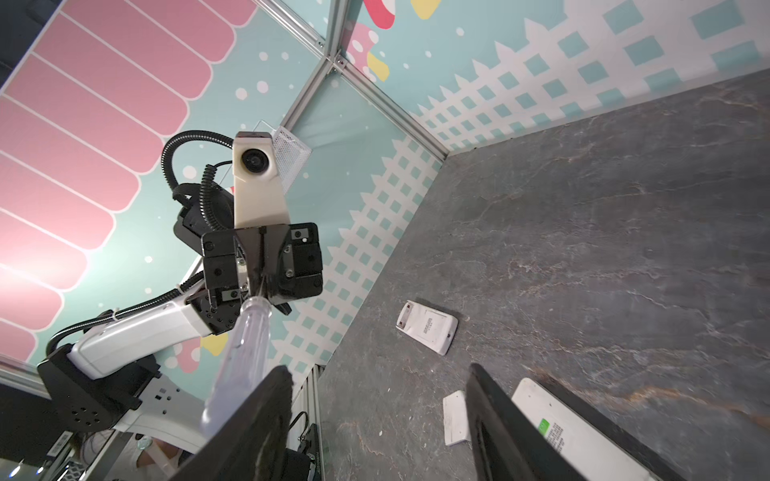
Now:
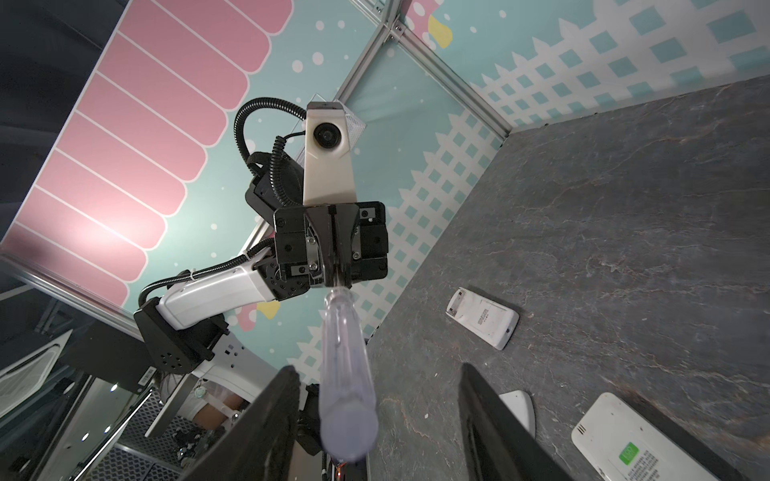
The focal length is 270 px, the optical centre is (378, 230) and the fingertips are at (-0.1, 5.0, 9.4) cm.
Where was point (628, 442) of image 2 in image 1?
[541, 419]
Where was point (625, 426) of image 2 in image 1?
[538, 405]
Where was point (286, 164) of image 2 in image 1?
[217, 194]
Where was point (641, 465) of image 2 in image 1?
[551, 437]
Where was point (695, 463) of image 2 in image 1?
[589, 426]
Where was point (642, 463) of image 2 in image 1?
[552, 434]
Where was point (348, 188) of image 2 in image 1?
[280, 211]
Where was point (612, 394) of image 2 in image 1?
[530, 378]
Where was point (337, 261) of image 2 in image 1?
[263, 273]
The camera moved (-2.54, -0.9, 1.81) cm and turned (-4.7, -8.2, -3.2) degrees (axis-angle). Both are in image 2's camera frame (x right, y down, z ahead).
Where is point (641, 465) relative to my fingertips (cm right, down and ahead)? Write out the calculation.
Same point in image 1: (551, 437)
Lens distortion: small
With the camera's turn undone = (551, 437) rotated by (4.7, 8.2, 3.2) degrees = (586, 433)
Shift in x = 586 − 641 = -55 px
Pixels from centre = 586 − 378 = 208 px
Depth = (focal length × move right − pixels from centre × move ahead) / shift = (270 × (-2.54) − 208 × 1.81) / (-55) = (-685.8 − 376.48) / (-55) = -1062.28 / (-55) = 19.3 cm
Right of the camera ≈ 18.8 cm
Down from the camera ≈ 15.8 cm
Offset = (right, down, depth) − fingertips = (18.8, 15.8, 19.3) − (-0.1, 5.0, 9.4) = (18.9, 10.8, 9.9) cm
If I closed now, would that point be between the fingertips? no
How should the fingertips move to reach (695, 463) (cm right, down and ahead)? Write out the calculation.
Same point in image 1: (589, 426)
Lens distortion: small
With the camera's turn undone = (589, 426) rotated by (4.7, 8.2, 3.2) degrees = (631, 429)
Shift in x = 631 − 695 = -64 px
Pixels from centre = 631 − 378 = 253 px
Depth = (focal length × move right − pixels from centre × move ahead) / shift = (270 × (-2.54) − 253 × 1.81) / (-64) = (-685.8 − 457.93) / (-64) = -1143.73 / (-64) = 17.9 cm
Right of the camera ≈ 21.0 cm
Down from the camera ≈ 14.5 cm
Offset = (right, down, depth) − fingertips = (21.0, 14.5, 17.9) − (-0.1, 5.0, 9.4) = (21.1, 9.5, 8.5) cm
If I closed now, would that point be between the fingertips? no
